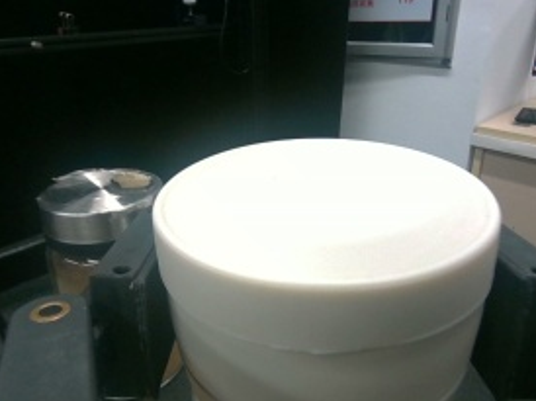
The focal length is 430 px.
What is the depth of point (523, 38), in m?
1.35
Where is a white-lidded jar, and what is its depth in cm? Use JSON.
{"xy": [327, 235], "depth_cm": 6.3}
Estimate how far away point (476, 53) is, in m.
1.23
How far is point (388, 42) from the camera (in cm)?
137.8
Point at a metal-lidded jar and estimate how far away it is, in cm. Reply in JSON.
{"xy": [90, 202], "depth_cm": 18.3}
